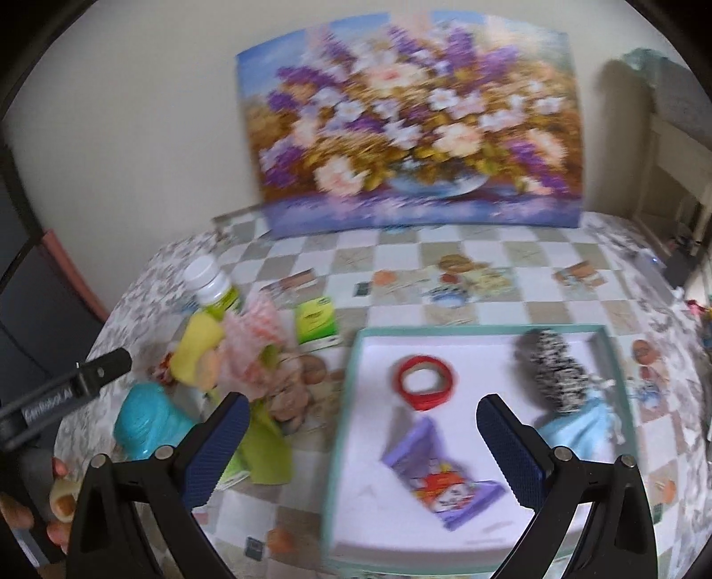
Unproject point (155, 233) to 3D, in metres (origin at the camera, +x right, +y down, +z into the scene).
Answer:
(-0.641, -0.251, 0.651)

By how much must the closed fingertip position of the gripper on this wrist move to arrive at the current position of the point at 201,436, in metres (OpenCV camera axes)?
(-0.054, 0.004, -0.056)

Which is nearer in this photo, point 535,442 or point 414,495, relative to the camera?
point 535,442

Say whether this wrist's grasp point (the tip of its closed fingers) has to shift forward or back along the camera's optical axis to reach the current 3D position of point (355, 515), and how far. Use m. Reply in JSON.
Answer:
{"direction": "forward", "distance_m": 0.066}

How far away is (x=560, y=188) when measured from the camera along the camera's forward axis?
0.35m

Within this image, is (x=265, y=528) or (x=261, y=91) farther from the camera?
(x=261, y=91)

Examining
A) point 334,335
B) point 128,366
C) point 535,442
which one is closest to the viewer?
point 535,442

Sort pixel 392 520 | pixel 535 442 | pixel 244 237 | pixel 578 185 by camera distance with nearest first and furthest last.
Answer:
pixel 535 442 < pixel 392 520 < pixel 578 185 < pixel 244 237

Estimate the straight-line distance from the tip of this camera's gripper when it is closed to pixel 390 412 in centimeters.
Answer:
14.2

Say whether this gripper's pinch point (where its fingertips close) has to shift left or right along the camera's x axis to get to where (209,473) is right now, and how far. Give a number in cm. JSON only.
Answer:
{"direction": "left", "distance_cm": 5.0}

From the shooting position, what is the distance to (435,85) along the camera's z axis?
0.30 meters

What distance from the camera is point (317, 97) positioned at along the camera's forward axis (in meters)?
0.34

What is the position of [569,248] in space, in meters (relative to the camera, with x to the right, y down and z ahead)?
(0.344, -0.108, 0.344)

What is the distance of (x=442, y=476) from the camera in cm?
17.2

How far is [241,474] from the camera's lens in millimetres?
222

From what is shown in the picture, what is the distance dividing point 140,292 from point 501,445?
2.488 ft

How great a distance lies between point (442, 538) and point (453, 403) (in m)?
0.13

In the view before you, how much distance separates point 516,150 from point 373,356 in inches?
15.64

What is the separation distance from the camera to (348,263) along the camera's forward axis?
0.41 metres

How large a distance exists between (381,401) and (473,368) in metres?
0.10

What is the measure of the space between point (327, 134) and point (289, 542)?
54.6 cm

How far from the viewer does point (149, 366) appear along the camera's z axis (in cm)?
35.8

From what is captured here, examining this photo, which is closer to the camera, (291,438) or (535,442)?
(535,442)

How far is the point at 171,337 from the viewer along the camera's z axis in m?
0.39

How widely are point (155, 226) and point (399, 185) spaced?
2.386 feet

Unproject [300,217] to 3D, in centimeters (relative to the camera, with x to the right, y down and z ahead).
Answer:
(-11.0, -17.6, 47.2)

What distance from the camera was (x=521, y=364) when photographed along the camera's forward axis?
255mm
